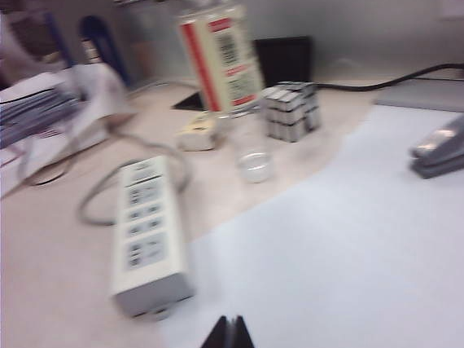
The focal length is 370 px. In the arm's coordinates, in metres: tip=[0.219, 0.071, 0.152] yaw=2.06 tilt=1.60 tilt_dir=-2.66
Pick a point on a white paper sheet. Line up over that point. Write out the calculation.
White paper sheet: pixel (366, 252)
Going straight down, the gripper lands: below the image
Offset right in the image ~ 0.061 m
Offset up in the image ~ 0.163 m
Image right, in the arm's axes = (cos(yaw), sin(yaw)) = (cos(2.06), sin(2.06)) = (-0.470, 0.883)
Image up, in the arm's axes = (-sin(yaw), cos(yaw)) = (-0.883, -0.470)
Move = offset right * image right + offset up * image up = 0.061 * (-0.470, 0.883) + 0.163 * (-0.883, -0.470) = (-0.173, -0.023) m
New position = tip + move = (0.219, 0.071) + (-0.173, -0.023) = (0.046, 0.048) m
Length of the move = sqrt((-0.173)**2 + (-0.023)**2) = 0.175 m
Lined up before the move (within 0.02 m)? 0.175 >= 0.02, so no
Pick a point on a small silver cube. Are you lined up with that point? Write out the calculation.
Small silver cube: pixel (292, 109)
Going straight down, the gripper lands: below the image
Offset right in the image ~ 0.019 m
Offset up in the image ~ 0.376 m
Image right, in the arm's axes = (cos(yaw), sin(yaw)) = (cos(2.06), sin(2.06)) = (-0.470, 0.883)
Image up, in the arm's axes = (-sin(yaw), cos(yaw)) = (-0.883, -0.470)
Move = offset right * image right + offset up * image up = 0.019 * (-0.470, 0.883) + 0.376 * (-0.883, -0.470) = (-0.341, -0.160) m
New position = tip + move = (0.219, 0.071) + (-0.341, -0.160) = (-0.122, -0.089) m
Length of the move = sqrt((-0.341)**2 + (-0.160)**2) = 0.377 m
Lined up (within 0.02 m)? 0.377 >= 0.02, so no
